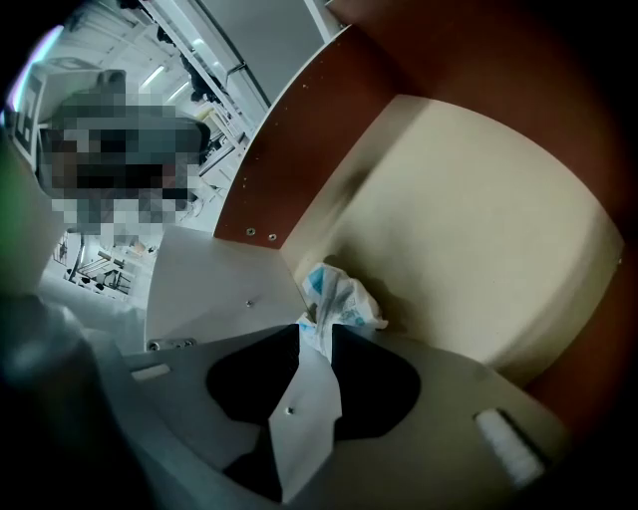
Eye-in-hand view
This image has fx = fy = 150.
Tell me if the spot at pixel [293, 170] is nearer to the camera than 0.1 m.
No
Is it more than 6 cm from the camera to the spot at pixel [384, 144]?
Yes
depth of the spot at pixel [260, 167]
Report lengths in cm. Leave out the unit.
14.1
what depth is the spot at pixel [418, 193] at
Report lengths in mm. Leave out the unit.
112
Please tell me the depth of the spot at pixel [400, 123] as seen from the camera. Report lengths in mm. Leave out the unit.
120
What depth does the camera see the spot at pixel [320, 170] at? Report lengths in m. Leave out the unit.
0.169
